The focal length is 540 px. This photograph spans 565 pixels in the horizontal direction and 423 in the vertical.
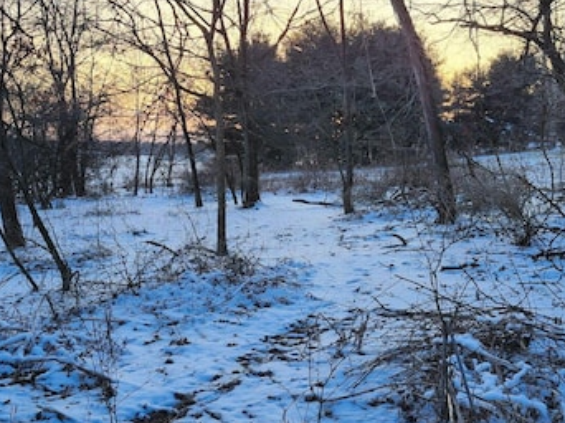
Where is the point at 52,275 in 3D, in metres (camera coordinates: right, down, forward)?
(-3.16, 0.88, 7.43)

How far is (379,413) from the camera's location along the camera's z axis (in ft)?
10.5

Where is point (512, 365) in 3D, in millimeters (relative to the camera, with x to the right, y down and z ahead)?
(1346, 905, 3108)

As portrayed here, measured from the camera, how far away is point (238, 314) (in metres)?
5.47

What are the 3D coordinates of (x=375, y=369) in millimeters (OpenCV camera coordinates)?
(649, 1100, 3706)

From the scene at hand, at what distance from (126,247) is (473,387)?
24.7 ft

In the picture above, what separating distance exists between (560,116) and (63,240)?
9.06 m

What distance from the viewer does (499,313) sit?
13.3ft

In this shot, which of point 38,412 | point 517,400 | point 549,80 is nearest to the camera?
point 517,400

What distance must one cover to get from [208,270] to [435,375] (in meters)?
4.20

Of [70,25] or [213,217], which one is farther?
[70,25]

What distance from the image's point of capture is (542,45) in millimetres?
8416

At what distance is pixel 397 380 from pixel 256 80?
17855 millimetres

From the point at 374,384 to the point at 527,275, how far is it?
2920 mm

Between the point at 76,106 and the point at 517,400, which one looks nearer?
the point at 517,400

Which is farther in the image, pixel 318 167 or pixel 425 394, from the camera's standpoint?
pixel 318 167

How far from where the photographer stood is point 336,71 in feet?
47.5

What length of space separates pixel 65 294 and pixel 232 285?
6.25ft

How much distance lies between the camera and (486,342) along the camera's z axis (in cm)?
365

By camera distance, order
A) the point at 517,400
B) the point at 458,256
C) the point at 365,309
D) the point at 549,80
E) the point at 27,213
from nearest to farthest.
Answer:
the point at 517,400, the point at 365,309, the point at 458,256, the point at 549,80, the point at 27,213

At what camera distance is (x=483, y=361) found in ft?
11.1

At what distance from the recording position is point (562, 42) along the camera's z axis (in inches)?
336

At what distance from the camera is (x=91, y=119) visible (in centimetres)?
2193
